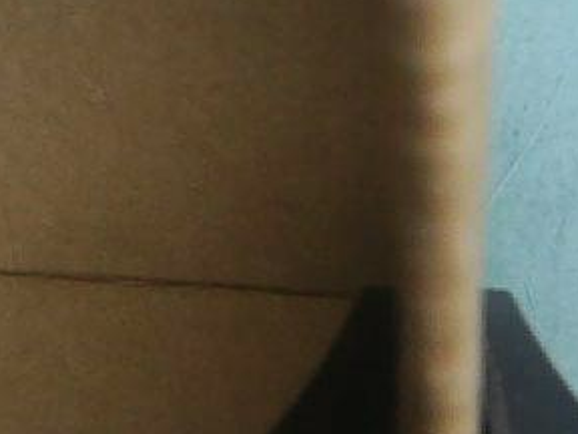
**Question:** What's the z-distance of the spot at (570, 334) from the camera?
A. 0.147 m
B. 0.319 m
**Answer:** B.

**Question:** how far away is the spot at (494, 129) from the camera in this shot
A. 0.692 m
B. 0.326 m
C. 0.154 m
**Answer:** B.

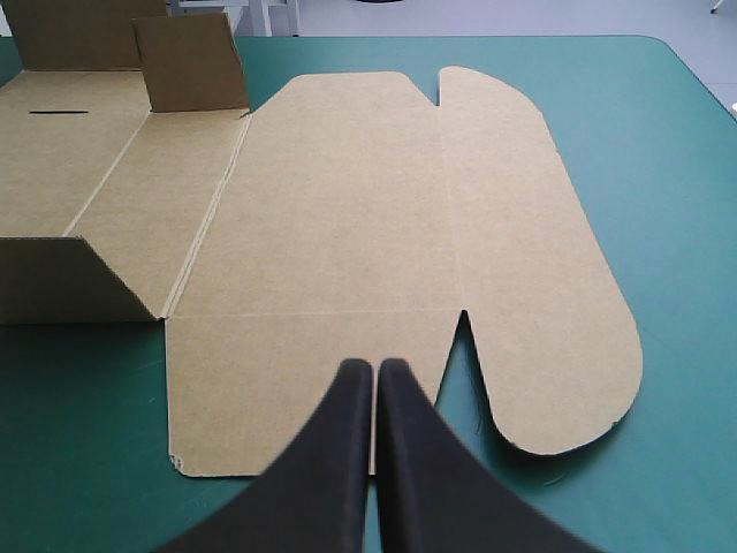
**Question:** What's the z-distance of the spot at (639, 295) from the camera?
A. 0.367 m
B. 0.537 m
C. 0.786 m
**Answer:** A.

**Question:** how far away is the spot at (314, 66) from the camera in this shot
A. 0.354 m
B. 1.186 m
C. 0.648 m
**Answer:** C.

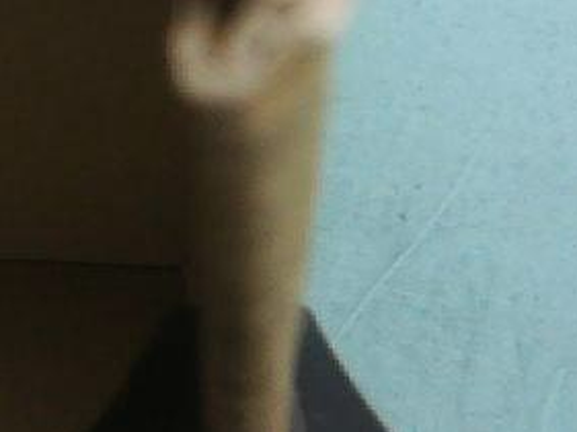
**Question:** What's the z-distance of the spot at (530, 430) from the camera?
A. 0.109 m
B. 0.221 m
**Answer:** B.

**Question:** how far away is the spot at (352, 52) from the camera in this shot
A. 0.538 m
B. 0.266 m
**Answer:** B.

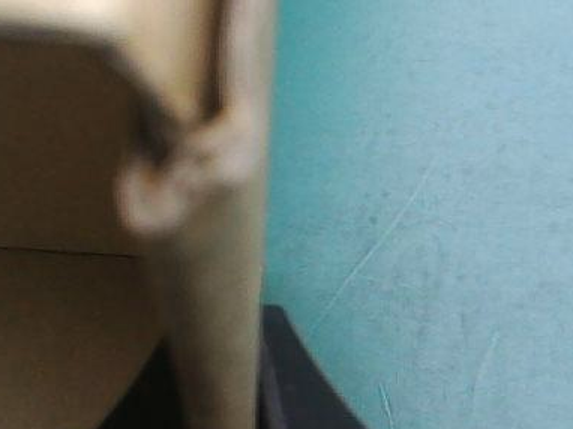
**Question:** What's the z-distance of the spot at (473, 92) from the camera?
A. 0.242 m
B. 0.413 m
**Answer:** A.

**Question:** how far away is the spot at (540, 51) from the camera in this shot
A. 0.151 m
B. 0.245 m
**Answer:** B.

